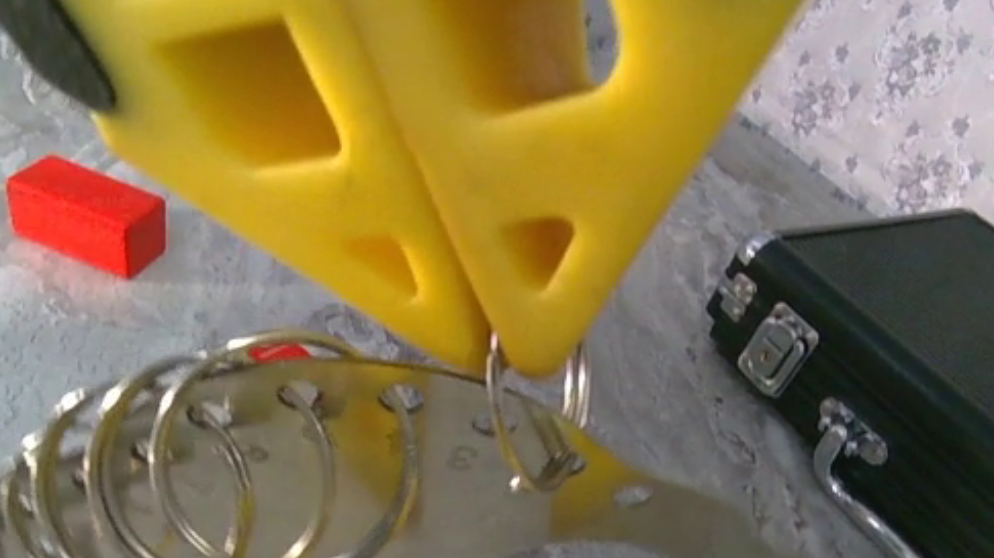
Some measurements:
Prompt: Toward the small red block at pixel (88,215): must the black case at pixel (947,377) shift left or right in the frame?
Response: left

Prompt: If the gripper fingers can only open to 0.05m, is the small red block at pixel (88,215) narrow enough to fit between them?
Response: Yes

Prompt: To get to the black case at pixel (947,377), what vertical direction in the photo does the small red block at pixel (88,215) need to move in?
Response: down

